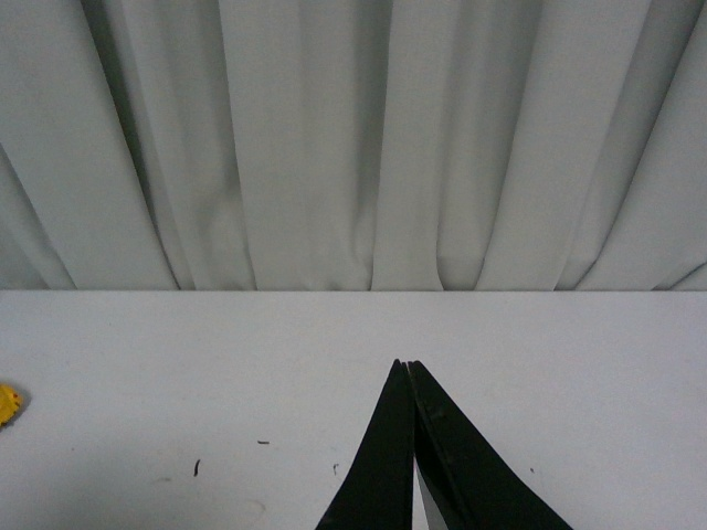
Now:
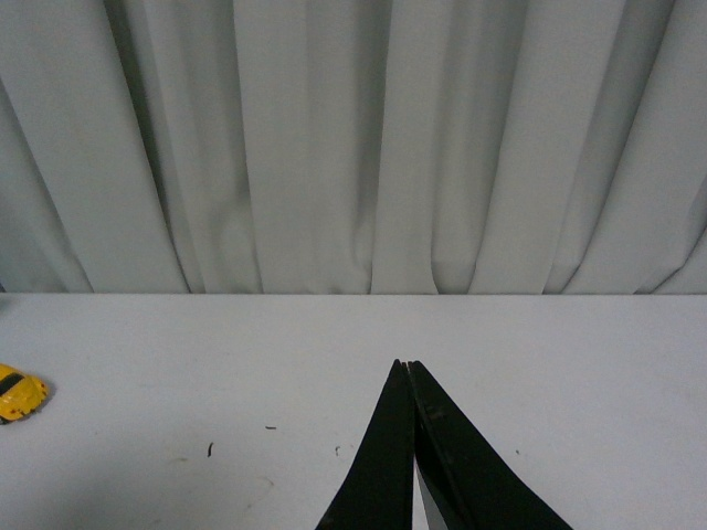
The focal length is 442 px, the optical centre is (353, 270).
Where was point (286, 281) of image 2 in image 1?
[281, 277]
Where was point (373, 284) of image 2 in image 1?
[374, 280]
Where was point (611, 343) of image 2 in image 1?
[629, 346]
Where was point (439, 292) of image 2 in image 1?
[444, 288]
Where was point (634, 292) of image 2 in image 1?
[652, 288]
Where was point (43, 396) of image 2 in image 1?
[16, 408]
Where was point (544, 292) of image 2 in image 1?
[556, 288]
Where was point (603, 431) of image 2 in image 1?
[624, 446]
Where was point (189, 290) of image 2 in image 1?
[178, 287]
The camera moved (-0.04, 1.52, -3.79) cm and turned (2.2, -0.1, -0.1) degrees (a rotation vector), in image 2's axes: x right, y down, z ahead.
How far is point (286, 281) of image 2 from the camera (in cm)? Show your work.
Same point in image 1: (281, 277)
Lens distortion: small
Corrected for the turn = (281, 277) rotated by (-2.2, 0.1, 0.1) degrees = (282, 294)
Shift in y = 294 - 281 = 13 px
Pixels from centre = 294 - 270 = 24 px
Depth = (focal length * move down - pixels from centre * move ahead) / shift = (442 * 1.52 - 24 * (-3.79)) / 13 = (671.84 - (-90.96)) / 13 = 762.8 / 13 = 58.7 cm
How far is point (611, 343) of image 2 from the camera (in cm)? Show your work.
Same point in image 1: (629, 346)
Lens distortion: small
Corrected for the turn = (629, 346) rotated by (-2.2, 0.1, 0.1) degrees = (632, 364)
Shift in x = 632 - 611 = 21 px
Pixels from centre = 632 - 353 = 279 px
Depth = (focal length * move right - pixels from centre * move ahead) / shift = (442 * (-0.04) - 279 * (-3.79)) / 21 = (-17.68 - (-1057.41)) / 21 = 1039.73 / 21 = 49.5 cm
